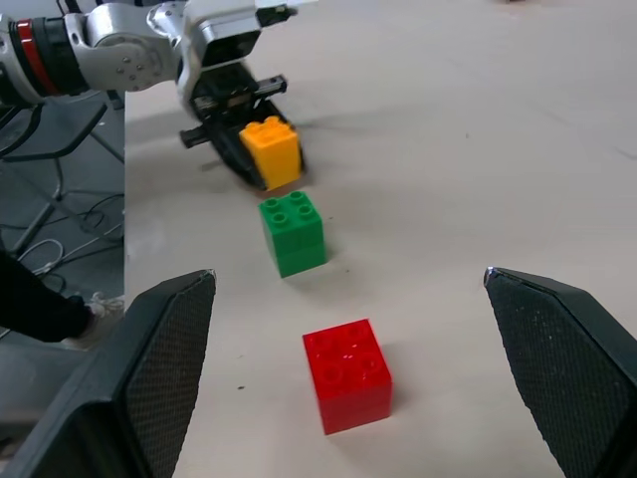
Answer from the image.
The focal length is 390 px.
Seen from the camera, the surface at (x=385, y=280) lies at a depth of 23.3 centimetres.
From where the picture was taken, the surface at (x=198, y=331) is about 8.7 centimetres away.
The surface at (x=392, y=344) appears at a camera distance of 19.9 centimetres.
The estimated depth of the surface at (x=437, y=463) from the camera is 15.6 centimetres.
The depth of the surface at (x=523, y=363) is 8.5 centimetres.
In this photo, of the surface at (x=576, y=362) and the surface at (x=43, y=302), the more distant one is the surface at (x=43, y=302).
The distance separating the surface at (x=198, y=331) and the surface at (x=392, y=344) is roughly 13.4 centimetres.
